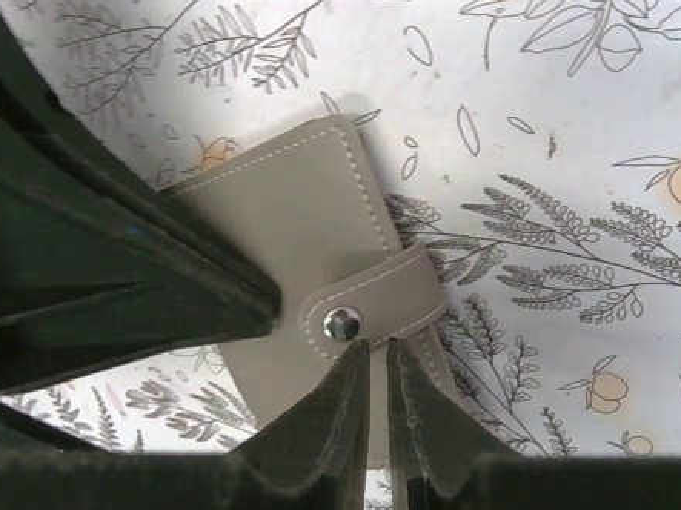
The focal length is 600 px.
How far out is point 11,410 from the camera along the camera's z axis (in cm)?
32.0

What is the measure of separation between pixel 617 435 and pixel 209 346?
0.146 metres

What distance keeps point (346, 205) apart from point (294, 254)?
2.4 centimetres

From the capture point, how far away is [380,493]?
0.218 m

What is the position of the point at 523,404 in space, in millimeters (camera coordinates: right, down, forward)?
(55, 45, 176)

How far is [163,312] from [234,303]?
0.77 inches

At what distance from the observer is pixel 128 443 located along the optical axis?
28.0 centimetres

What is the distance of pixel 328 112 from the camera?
0.172 metres

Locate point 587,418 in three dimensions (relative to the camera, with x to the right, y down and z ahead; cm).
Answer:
(7.2, 4.7, 16.8)

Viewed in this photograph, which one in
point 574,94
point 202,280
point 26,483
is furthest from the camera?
point 202,280

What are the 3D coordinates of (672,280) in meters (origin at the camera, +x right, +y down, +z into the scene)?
(0.083, 0.006, 0.144)

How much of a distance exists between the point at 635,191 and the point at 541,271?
32 mm

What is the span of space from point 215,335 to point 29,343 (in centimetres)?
5.0

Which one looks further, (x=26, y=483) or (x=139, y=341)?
(x=139, y=341)

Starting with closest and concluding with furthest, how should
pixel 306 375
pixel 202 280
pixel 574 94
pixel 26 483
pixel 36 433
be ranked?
1. pixel 26 483
2. pixel 574 94
3. pixel 202 280
4. pixel 306 375
5. pixel 36 433

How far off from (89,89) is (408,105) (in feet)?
0.379

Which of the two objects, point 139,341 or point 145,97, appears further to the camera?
point 145,97

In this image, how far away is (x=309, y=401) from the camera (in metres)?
0.102

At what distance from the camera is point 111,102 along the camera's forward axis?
20.8 centimetres

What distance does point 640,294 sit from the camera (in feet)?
0.488

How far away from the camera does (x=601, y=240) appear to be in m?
0.149

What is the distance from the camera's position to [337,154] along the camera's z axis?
16.0cm

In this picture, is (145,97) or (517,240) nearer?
(517,240)
